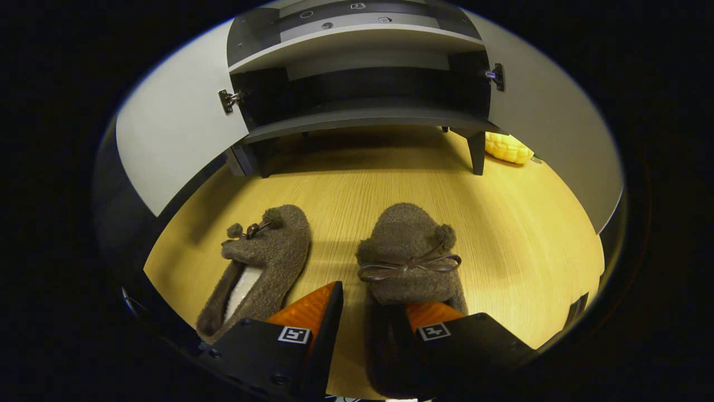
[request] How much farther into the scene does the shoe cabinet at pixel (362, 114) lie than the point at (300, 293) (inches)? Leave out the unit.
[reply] 3.2
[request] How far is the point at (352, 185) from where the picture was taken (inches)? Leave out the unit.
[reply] 11.4
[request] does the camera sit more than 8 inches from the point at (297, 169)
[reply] yes
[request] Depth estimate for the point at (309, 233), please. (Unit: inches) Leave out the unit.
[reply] 8.1
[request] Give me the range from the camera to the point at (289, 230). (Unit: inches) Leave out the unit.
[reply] 7.0
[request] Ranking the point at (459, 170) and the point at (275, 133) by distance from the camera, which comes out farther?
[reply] point at (459, 170)
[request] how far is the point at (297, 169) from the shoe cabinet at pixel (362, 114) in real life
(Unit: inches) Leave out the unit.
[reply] 7.7
